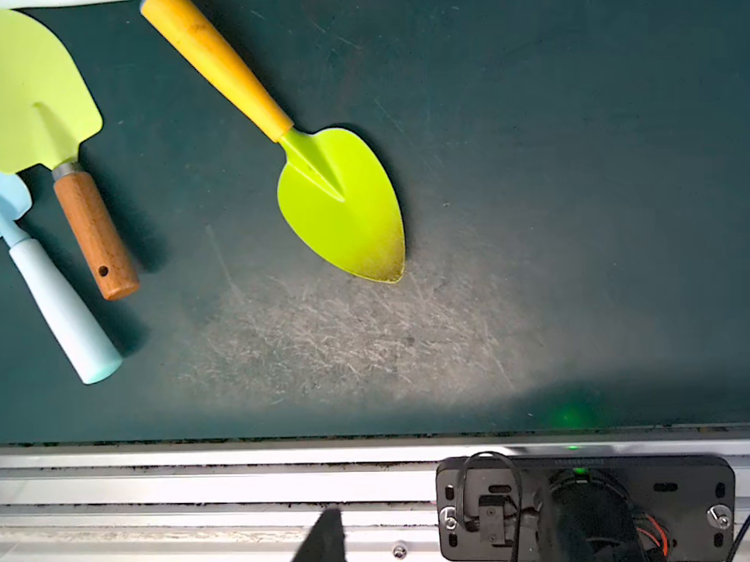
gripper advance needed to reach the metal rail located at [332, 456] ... 215 mm.
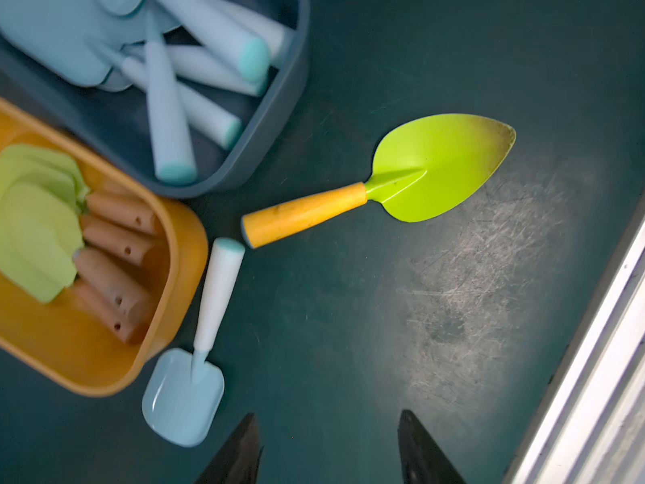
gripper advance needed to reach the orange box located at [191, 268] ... 122 mm.
